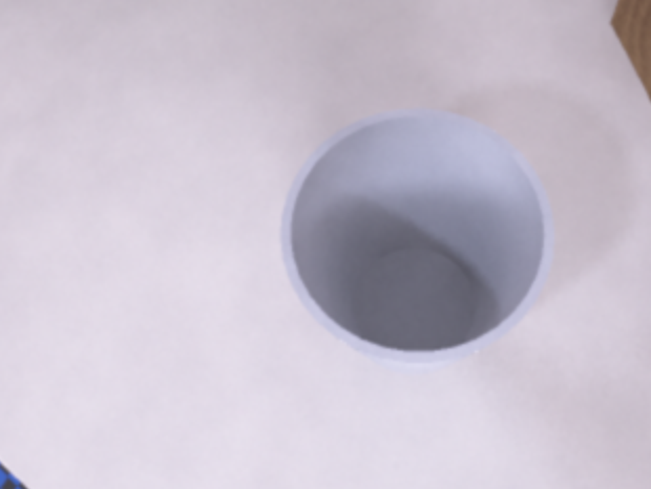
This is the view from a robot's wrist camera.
Between point <456, 183> and the cup at <416, 238>, the distance is 5 cm.
Seen from the camera, the cup at <416, 238> lies at a depth of 26 cm.
The camera depth at point <502, 391> is 24 cm.
Point <3, 231> and point <433, 177> differ in depth, and the closer of them is point <433, 177>.
The camera depth at point <421, 238> is 26 cm.
Point <456, 183> lies at roughly 22 cm from the camera.
In camera coordinates, point <555, 389> has a depth of 24 cm.
